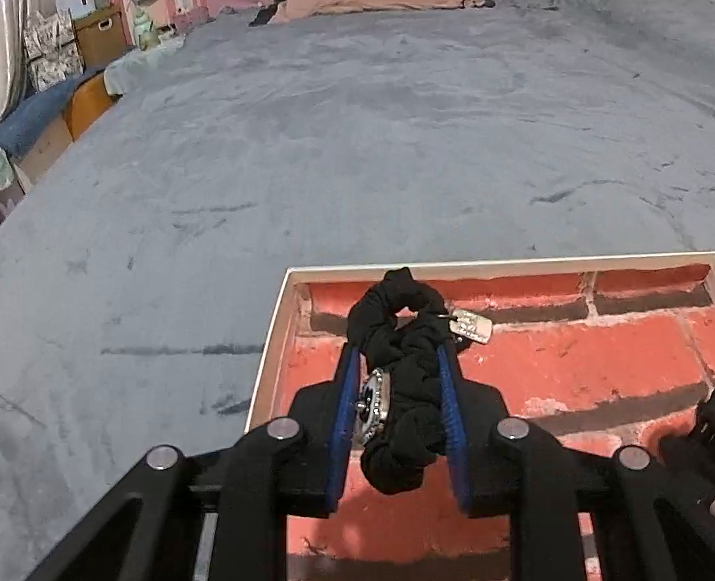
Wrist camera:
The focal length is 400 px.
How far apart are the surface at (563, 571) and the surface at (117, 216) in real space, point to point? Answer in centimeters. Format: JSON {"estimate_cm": 48.5}
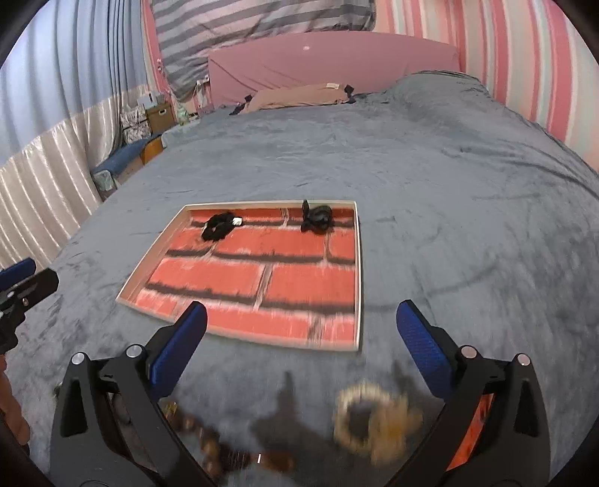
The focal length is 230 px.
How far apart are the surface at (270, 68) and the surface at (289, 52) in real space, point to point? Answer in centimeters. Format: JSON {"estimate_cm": 19.4}
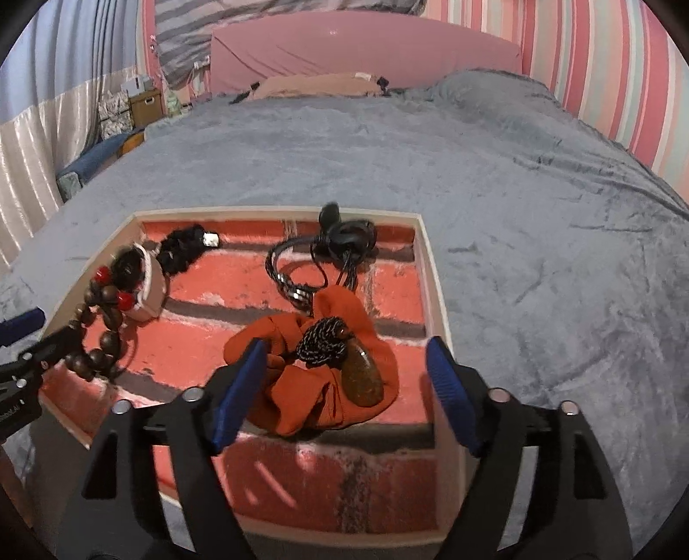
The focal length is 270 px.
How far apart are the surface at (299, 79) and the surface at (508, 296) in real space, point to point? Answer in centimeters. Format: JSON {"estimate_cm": 152.9}
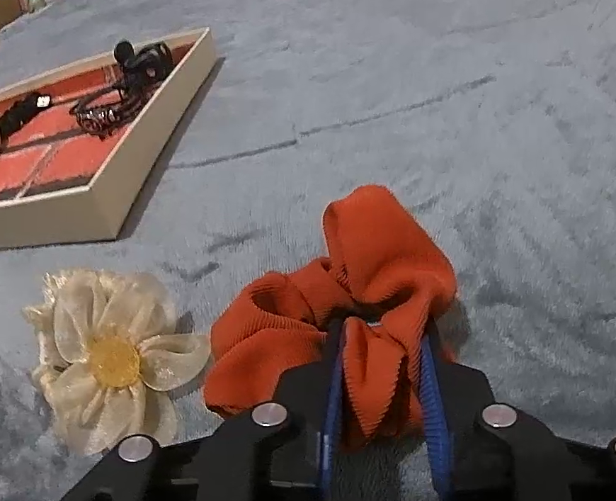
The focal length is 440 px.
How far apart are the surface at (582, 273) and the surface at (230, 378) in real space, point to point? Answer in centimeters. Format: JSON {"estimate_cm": 13.5}
